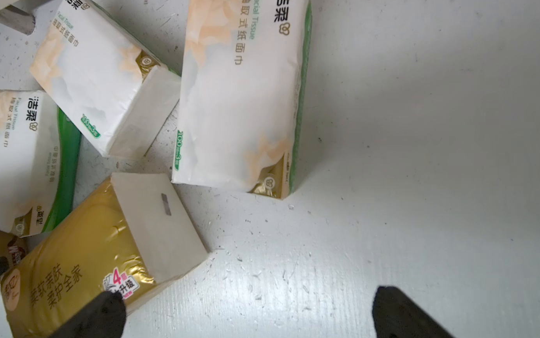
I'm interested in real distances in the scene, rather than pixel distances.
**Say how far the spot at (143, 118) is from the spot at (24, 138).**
The distance of the spot at (143, 118) from the spot at (24, 138) is about 13.1 cm.

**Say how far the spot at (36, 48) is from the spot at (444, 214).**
The distance of the spot at (36, 48) from the spot at (444, 214) is about 47.4 cm.

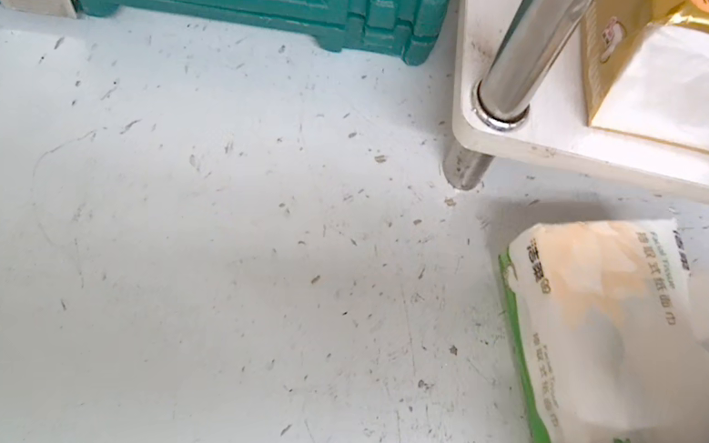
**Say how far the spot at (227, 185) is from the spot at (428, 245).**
The distance of the spot at (227, 185) from the spot at (428, 245) is about 10.7 cm.

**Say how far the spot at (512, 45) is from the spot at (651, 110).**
The distance of the spot at (512, 45) from the spot at (651, 110) is about 8.1 cm.

